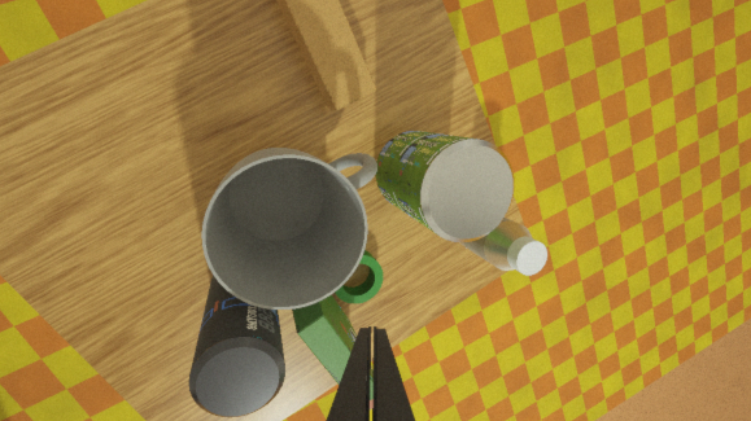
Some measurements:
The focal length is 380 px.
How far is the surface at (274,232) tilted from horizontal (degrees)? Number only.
0
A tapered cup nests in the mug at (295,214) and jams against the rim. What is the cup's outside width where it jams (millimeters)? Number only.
93
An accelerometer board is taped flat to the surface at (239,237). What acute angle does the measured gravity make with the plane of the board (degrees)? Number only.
6
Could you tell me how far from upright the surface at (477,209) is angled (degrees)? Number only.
90
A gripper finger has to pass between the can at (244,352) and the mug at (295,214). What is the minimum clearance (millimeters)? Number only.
11
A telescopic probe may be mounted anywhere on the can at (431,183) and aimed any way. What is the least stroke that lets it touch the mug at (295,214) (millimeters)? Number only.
23
